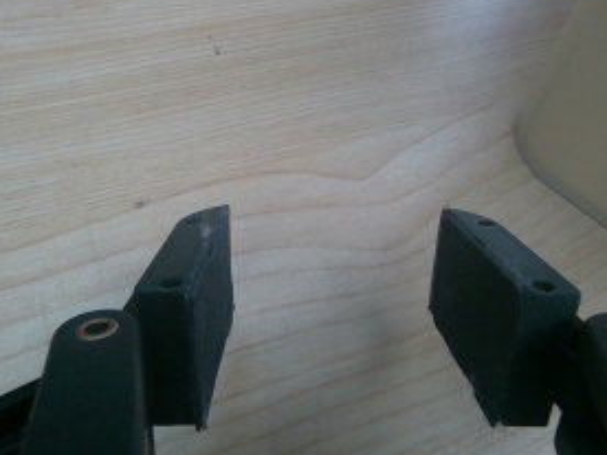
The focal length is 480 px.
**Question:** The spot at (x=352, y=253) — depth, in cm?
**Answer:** The depth is 13.4cm.

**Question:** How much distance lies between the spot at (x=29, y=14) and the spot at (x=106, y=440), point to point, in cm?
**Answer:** roughly 18.8cm

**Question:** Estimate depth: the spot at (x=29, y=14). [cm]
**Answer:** It's 18.0cm away.

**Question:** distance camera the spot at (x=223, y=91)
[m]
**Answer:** Maybe 0.164m.

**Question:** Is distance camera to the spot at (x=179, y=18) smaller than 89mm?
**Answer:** no

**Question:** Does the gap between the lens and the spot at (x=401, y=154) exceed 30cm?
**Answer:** no

